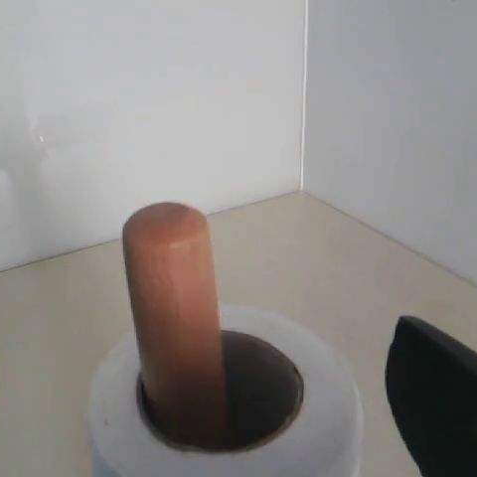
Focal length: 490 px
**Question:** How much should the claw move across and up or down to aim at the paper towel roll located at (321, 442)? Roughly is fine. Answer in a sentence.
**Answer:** In its own frame, the gripper should go toward the paper towel roll located at (321, 442) by 3 cm to the right and 1 cm down.

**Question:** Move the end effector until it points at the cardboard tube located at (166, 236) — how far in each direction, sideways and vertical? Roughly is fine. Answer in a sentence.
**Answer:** Pointing the fingers straight at the cardboard tube located at (166, 236) calls for a shift of 1 cm to the left and 3 cm up.

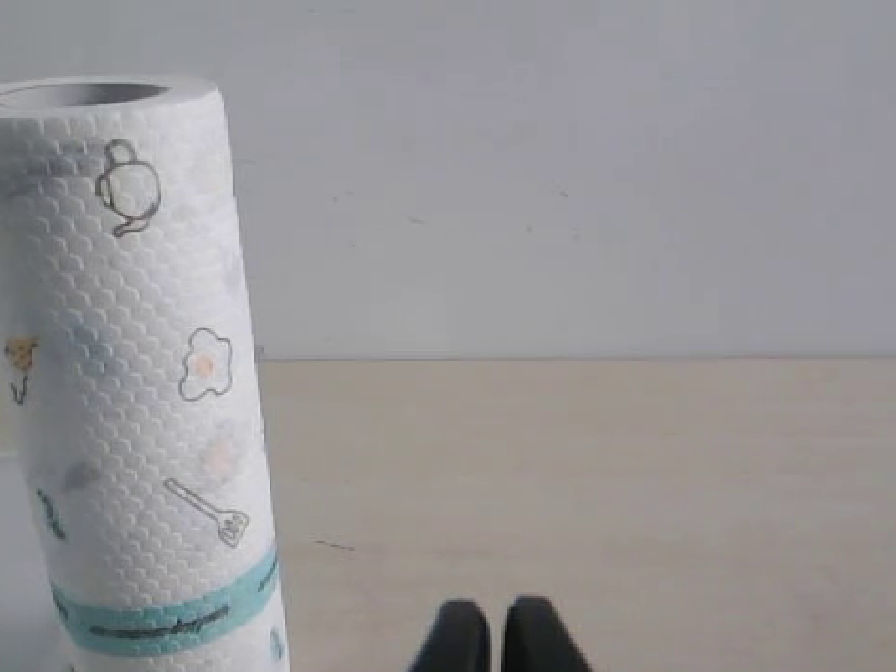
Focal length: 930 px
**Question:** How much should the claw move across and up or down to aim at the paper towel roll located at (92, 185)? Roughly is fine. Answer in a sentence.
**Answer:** In its own frame, the gripper should go toward the paper towel roll located at (92, 185) by 11 cm to the left and 4 cm up.

